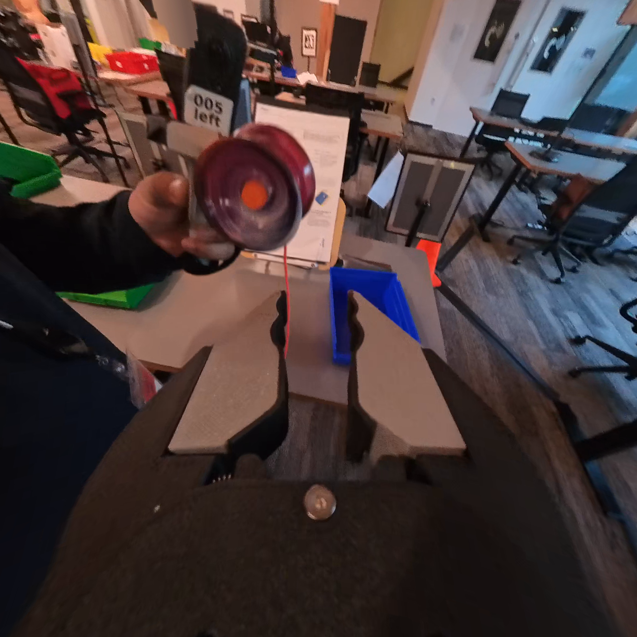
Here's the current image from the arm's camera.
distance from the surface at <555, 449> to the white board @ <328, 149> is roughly 6.0 ft
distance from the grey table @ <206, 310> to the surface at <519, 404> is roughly 5.9 ft
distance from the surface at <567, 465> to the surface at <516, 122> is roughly 13.7 ft
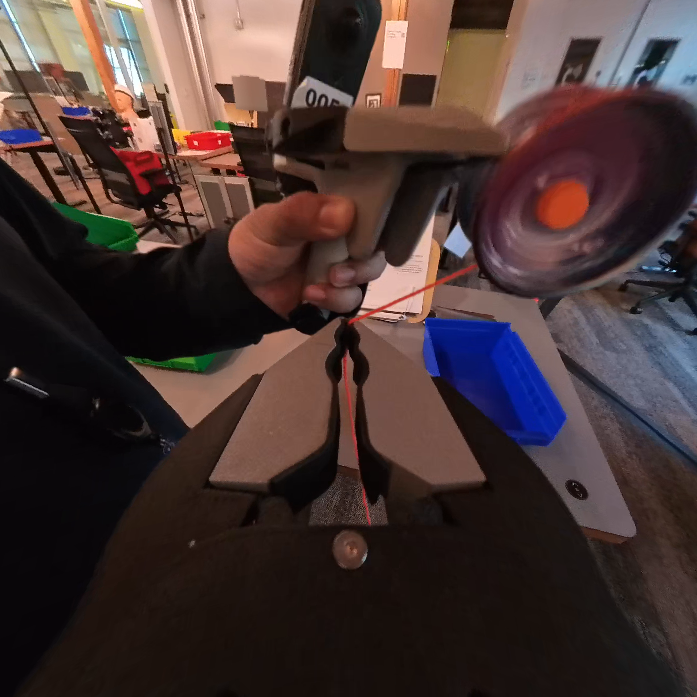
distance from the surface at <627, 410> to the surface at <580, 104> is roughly 7.1 ft
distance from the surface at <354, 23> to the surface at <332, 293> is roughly 0.5 ft
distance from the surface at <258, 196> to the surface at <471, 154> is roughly 9.9 ft
